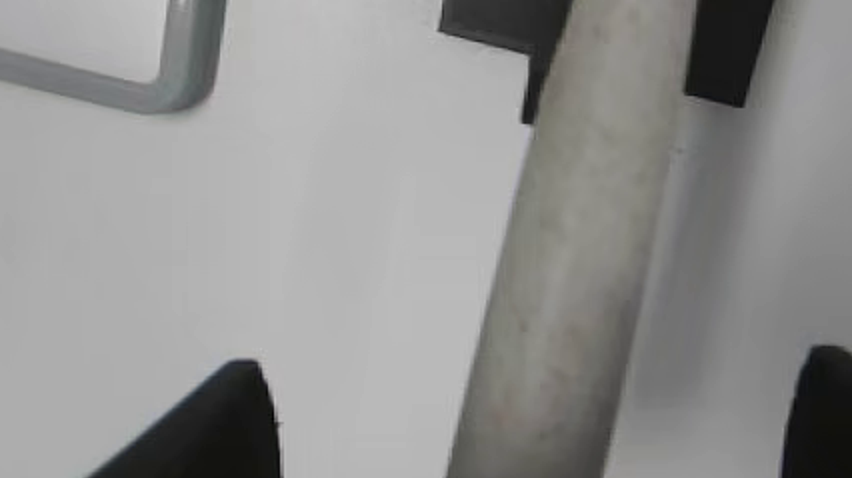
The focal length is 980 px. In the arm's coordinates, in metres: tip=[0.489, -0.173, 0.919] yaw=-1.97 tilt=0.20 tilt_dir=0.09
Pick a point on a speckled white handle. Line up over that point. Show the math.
Speckled white handle: at (581, 271)
Spot straight below the gripper: (534, 436)
Offset right in the image ≈ 0.005 m
Offset up in the image ≈ 0.024 m
Image right, in the arm's axes = (cos(yaw), sin(yaw)) = (cos(-1.97), sin(-1.97)) = (-0.389, -0.921)
Image up, in the arm's axes = (-sin(yaw), cos(yaw)) = (0.921, -0.389)
Move = offset right × image right + offset up × image up = 0.005 × (-0.389, -0.921) + 0.024 × (0.921, -0.389) = (0.020, -0.014) m
Target = tip + move = (0.489, -0.173) + (0.020, -0.014) = (0.509, -0.187) m
Distance to move = √(0.020² + (-0.014)²) = 0.024 m
Lined up already (within 0.02 m)? 0.024 ≥ 0.02, so no
